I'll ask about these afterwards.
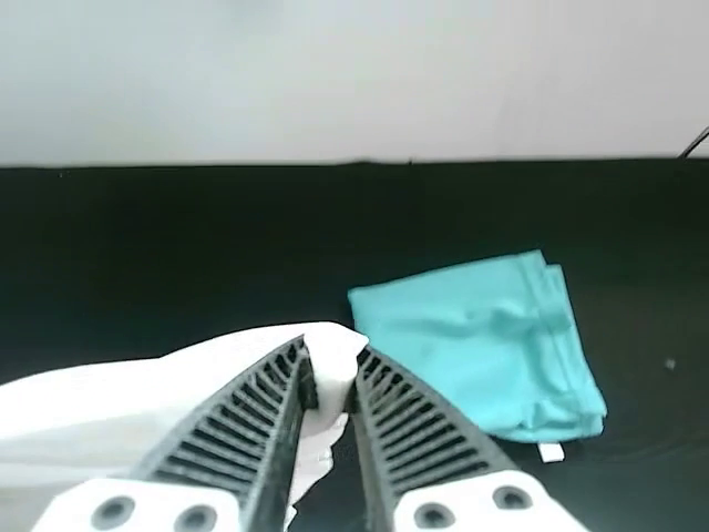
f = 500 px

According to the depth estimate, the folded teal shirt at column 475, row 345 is 0.39 m from the camera.
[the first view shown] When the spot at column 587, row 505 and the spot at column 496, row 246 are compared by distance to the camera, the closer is the spot at column 587, row 505.
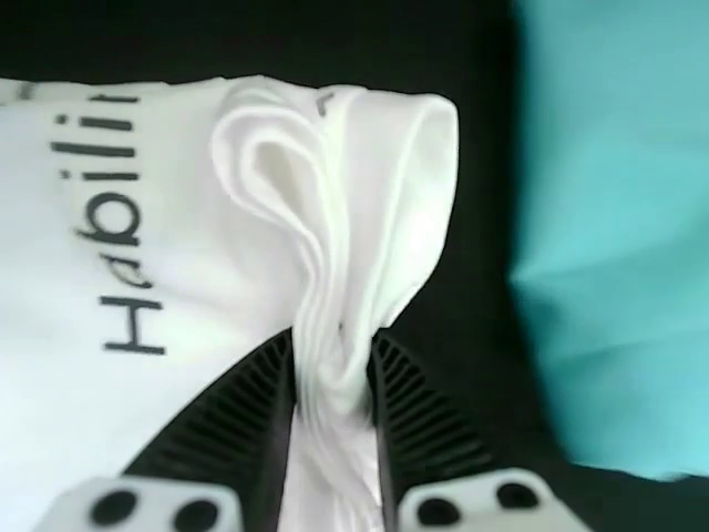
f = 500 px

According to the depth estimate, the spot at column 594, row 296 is 0.14 m from the camera.
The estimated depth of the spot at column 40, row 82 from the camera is 0.15 m.
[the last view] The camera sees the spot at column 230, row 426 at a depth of 0.09 m.
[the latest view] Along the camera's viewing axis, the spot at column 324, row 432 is 0.12 m out.
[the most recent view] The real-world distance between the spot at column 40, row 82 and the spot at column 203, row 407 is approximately 0.12 m.
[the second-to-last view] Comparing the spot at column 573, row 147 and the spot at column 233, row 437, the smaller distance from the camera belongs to the spot at column 233, row 437.
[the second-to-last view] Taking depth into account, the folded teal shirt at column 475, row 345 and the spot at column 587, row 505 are 0.13 m apart.
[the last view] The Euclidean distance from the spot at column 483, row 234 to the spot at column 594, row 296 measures 0.04 m.
